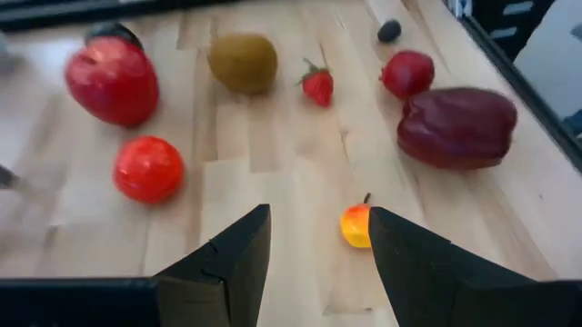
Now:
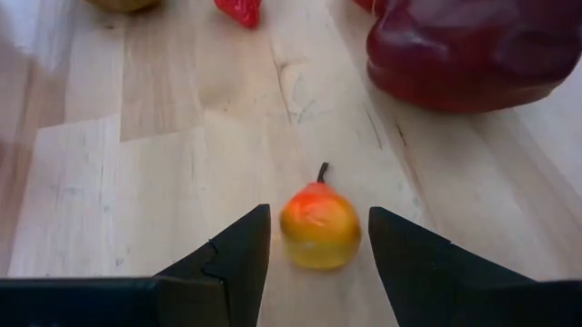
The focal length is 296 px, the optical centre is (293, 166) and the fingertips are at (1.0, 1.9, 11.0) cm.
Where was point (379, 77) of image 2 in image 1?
[404, 147]
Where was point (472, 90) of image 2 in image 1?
[456, 159]
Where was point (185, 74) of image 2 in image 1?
[285, 134]
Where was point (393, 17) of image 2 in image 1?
[412, 118]
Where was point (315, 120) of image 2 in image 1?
[364, 168]
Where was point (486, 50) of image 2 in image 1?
[461, 140]
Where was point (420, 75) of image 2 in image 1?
[427, 149]
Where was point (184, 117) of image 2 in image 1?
[286, 160]
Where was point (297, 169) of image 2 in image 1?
[353, 196]
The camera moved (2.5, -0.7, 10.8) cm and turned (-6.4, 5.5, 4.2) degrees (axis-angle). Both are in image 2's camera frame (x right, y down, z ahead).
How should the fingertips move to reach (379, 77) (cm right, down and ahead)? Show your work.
Same point in image 1: (404, 147)
Lens distortion: small
Corrected for the turn = (404, 147) rotated by (6.4, -5.5, -4.2) degrees = (371, 108)
Parallax in y = 108 - 77 = 31 px
Pixels from centre = 108 - 166 = -58 px
Depth = (focal length · move down - pixels from centre · move ahead) / parallax = (296 · (-0.7) - (-58) · 10.8) / 31 = (-207.2 - (-626.4)) / 31 = 419.2 / 31 = 13.5 cm
Right of the camera = (x - centre x) · depth / focal length = (379 - 293) · 13.5 / 296 = 3.9 cm
Down from the camera = (y - centre y) · depth / focal length = (77 - 166) · 13.5 / 296 = -4.1 cm
From the fingertips = (right, down, depth) - fingertips = (3.9, -4.1, 13.5) - (1.0, 1.9, 11.0) = (2.9, -6.0, 2.5) cm
Between the fingers? no
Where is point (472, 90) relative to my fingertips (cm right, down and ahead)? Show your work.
Same point in image 1: (456, 159)
Lens distortion: small
Corrected for the turn = (456, 159) rotated by (6.4, -5.5, -4.2) degrees = (420, 116)
Parallax in x = 420 - 472 = -52 px
Pixels from centre = 420 - 293 = 127 px
Depth = (focal length · move right - pixels from centre · move ahead) / parallax = (296 · 2.5 - 127 · 10.8) / (-52) = (740 - 1371.6) / (-52) = -631.6 / (-52) = 12.1 cm
Right of the camera = (x - centre x) · depth / focal length = (472 - 293) · 12.1 / 296 = 7.3 cm
Down from the camera = (y - centre y) · depth / focal length = (90 - 166) · 12.1 / 296 = -3.1 cm
From the fingertips = (right, down, depth) - fingertips = (7.3, -3.1, 12.1) - (1.0, 1.9, 11.0) = (6.3, -5.0, 1.1) cm
Between the fingers? no
